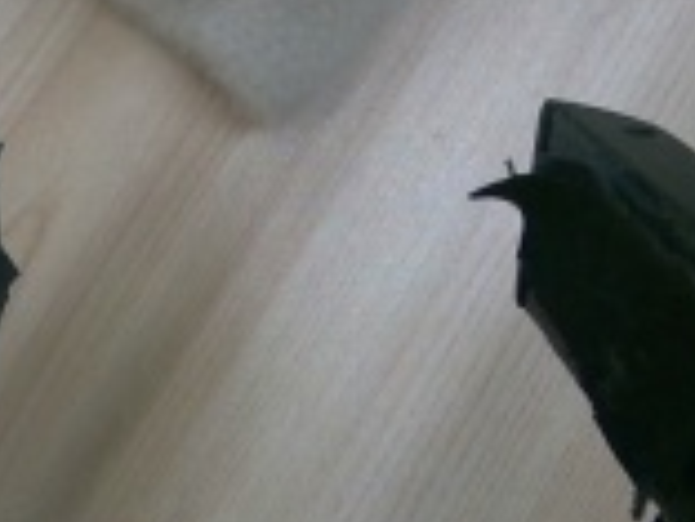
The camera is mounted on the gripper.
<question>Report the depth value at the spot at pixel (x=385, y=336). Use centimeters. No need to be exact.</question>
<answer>The depth is 18 cm.</answer>
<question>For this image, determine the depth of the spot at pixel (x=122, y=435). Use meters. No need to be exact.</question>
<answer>It's roughly 0.17 m from the lens.</answer>
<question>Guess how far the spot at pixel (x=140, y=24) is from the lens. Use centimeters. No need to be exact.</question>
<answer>Close to 16 cm.</answer>
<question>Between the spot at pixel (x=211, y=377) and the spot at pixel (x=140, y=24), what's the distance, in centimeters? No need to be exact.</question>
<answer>Around 6 cm.</answer>
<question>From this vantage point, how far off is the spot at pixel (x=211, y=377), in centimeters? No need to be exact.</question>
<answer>17 cm.</answer>
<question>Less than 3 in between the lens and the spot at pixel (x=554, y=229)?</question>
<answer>no</answer>
